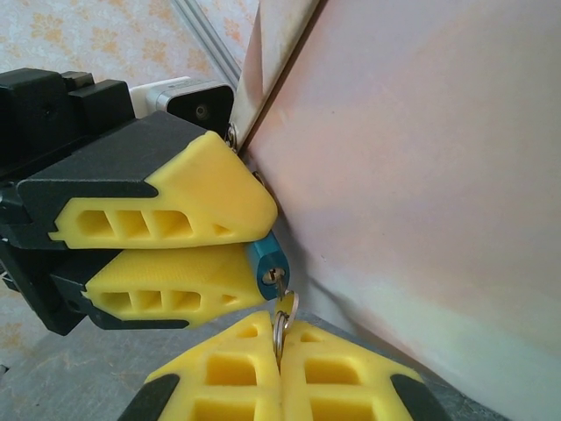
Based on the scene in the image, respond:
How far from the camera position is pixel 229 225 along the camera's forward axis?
10.3 centimetres

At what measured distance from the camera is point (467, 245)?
0.175ft

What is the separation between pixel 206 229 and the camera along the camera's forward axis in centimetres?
10.4

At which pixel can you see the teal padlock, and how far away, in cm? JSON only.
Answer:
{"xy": [266, 261], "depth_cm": 10.6}

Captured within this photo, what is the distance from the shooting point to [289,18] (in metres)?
0.064

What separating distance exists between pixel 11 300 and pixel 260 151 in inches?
28.07

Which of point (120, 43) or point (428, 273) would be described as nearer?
point (428, 273)

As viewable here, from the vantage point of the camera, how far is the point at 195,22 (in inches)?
29.24

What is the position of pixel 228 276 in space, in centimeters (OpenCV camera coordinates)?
(-1.9, 2.4, 11.9)

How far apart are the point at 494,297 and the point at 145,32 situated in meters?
0.824

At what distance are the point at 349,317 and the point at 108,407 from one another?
1.134ft

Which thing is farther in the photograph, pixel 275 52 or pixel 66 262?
pixel 66 262

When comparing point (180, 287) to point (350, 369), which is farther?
point (180, 287)

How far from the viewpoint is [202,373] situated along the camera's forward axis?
6.5 centimetres

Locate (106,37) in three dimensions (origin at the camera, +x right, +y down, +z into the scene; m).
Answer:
(-0.351, -0.337, 0.671)

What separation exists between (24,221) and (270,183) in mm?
75

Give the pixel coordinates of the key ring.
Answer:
[285,309]

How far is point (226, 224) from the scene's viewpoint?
0.338ft

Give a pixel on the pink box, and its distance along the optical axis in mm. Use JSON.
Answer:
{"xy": [421, 175], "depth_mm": 56}

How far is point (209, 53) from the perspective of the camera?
778 mm
